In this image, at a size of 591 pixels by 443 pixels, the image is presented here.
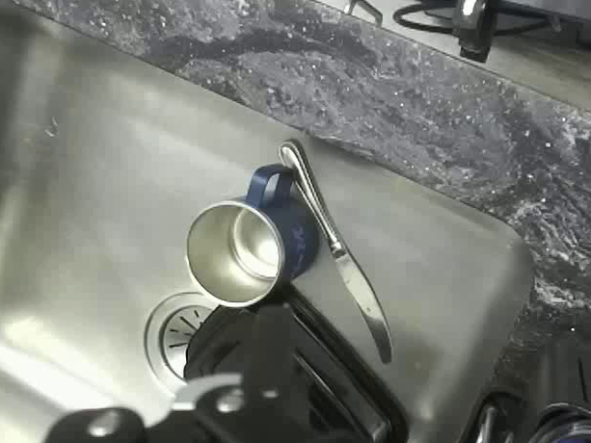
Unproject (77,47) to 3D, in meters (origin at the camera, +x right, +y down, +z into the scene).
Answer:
(-0.212, -0.170, 0.725)

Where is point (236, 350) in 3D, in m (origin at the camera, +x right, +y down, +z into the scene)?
(-0.054, 0.121, 0.666)

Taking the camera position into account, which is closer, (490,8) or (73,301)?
(490,8)

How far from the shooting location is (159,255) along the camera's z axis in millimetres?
729

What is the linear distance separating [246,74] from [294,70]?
1.44 inches

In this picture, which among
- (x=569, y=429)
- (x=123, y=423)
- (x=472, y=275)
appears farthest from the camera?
(x=472, y=275)

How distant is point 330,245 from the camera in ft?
2.159

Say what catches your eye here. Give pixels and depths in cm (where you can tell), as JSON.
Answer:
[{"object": "drain", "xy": [181, 337], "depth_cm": 73.4}, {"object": "blue mug", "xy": [268, 238]}, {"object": "knife", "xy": [337, 248], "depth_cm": 65.5}, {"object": "steel sink", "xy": [61, 198], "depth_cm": 75.9}]

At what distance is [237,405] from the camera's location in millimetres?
114

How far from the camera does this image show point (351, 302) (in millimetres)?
662

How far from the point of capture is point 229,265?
2.139ft

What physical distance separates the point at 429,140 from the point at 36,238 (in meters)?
0.473

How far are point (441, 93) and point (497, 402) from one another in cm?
21.2

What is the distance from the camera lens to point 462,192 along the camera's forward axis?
487 millimetres

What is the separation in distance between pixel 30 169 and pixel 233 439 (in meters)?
0.717

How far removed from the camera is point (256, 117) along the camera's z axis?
674 mm

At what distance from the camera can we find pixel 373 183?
0.641m

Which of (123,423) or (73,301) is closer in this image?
(123,423)
